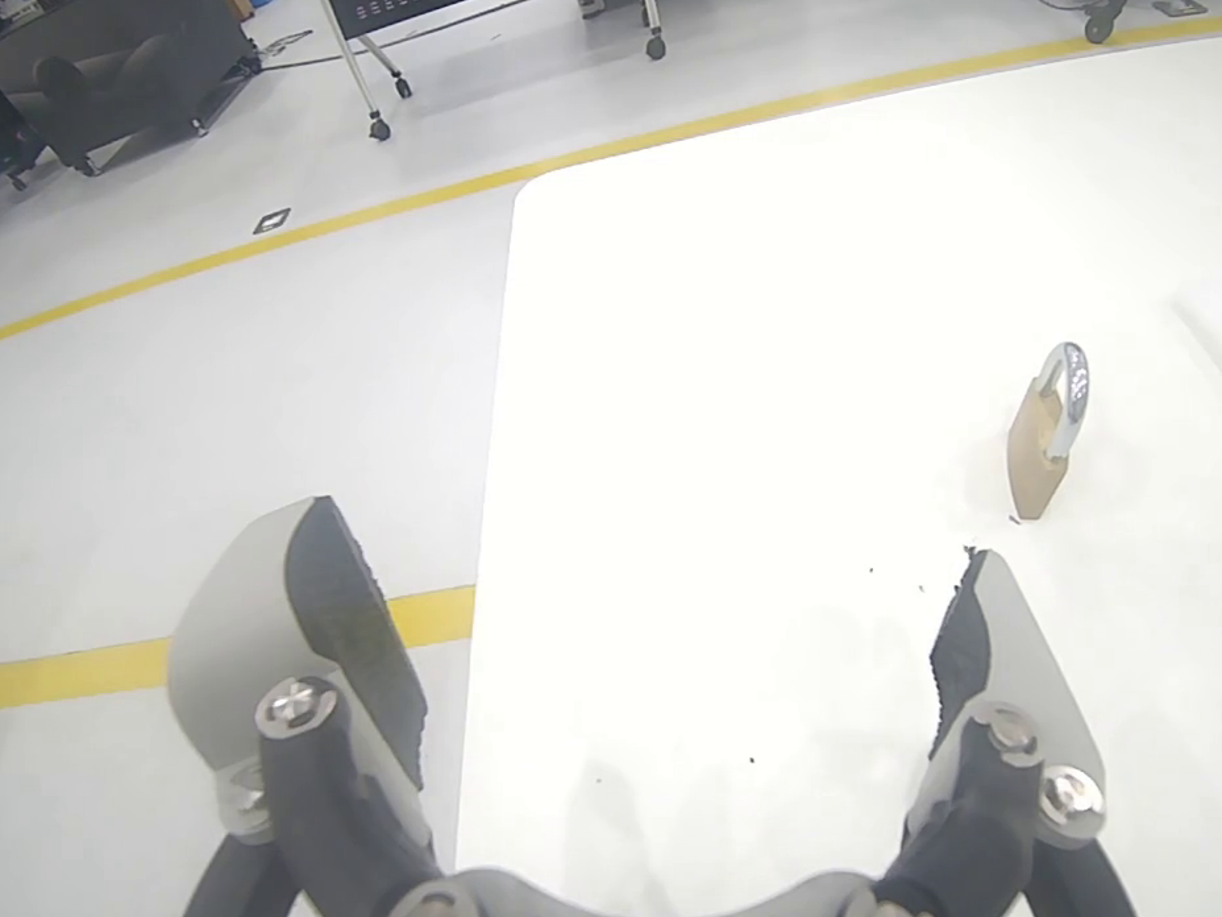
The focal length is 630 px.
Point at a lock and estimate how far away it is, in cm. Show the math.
Position in the image: (1040, 455)
Edges: (1015, 515), (1074, 343)
Span in pixels = √((1074 − 1015)² + (515 − 343)²) = 182 px
Real span ≈ 6.7 cm
Depth = focal length × real span ÷ span in pixels = 630 × 6.7 ÷ 182 = 23.2 cm
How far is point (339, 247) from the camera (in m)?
1.876
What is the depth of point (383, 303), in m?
1.646
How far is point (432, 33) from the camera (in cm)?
286.7
